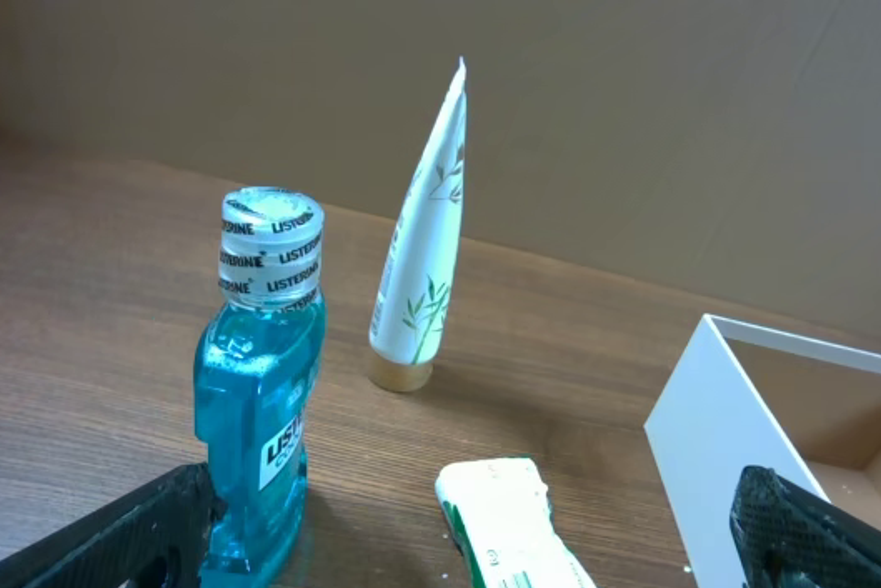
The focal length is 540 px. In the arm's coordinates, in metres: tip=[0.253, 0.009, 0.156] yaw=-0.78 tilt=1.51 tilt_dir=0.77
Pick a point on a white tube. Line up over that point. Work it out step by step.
White tube: at (425, 234)
Going straight down, the gripper lands: below the picture
Error right in the picture ≈ -0.016 m
Error up in the picture ≈ 0.226 m
Picture right, in the arm's axes = (cos(yaw), sin(yaw)) = (cos(-0.78), sin(-0.78)) = (0.711, -0.703)
Picture up, in the arm's axes = (-sin(yaw), cos(yaw)) = (0.703, 0.711)
Move = error right × picture right + error up × picture up = -0.016 × (0.711, -0.703) + 0.226 × (0.703, 0.711) = (0.148, 0.172) m
Goal = tip + move = (0.253, 0.009) + (0.148, 0.172) = (0.401, 0.181) m
Length of the move = √(0.148² + 0.172²) = 0.227 m
Lined up before moving (within 0.02 m)? 0.227 ≥ 0.02, so no
